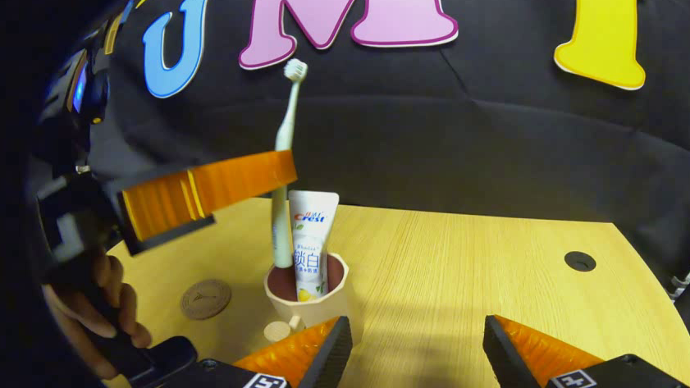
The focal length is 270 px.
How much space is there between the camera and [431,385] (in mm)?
168

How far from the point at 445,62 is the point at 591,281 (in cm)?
41.4

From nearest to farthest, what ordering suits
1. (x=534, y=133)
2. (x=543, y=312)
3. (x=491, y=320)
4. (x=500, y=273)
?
(x=491, y=320) → (x=543, y=312) → (x=500, y=273) → (x=534, y=133)

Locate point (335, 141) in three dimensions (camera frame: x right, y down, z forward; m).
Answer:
(-0.019, -0.105, 0.463)

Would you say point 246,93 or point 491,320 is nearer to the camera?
point 491,320

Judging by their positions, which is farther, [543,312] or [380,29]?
[380,29]

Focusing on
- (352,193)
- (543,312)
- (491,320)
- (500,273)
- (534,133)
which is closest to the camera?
(491,320)

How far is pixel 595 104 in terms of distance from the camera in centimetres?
24.4

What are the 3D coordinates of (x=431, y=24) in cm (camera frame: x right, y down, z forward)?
(10.0, -27.4, 28.5)

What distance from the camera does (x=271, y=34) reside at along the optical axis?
359 millimetres

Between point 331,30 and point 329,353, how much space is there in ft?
1.411

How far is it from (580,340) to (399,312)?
0.708ft

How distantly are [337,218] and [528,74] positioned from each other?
17.42 inches

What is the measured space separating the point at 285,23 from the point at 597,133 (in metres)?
0.552

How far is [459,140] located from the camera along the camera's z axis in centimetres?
38.0

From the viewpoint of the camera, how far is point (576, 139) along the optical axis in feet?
0.955

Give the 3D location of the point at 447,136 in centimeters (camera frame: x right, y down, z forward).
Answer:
(15.7, -10.5, 38.4)

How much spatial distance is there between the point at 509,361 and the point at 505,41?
1.333ft

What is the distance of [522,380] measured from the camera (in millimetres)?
58

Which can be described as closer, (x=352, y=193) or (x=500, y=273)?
(x=500, y=273)

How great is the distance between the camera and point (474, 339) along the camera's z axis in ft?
0.681

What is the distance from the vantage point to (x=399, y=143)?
16.61 inches

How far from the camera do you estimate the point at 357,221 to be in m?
0.496
